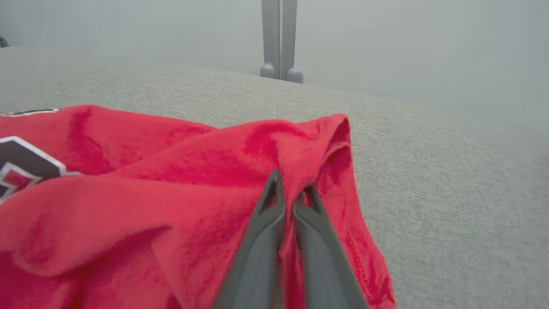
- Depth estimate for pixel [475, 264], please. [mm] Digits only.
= 144
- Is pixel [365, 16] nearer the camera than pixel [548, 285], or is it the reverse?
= pixel [548, 285]
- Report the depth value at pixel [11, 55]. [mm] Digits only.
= 376
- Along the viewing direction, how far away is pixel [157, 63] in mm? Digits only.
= 351
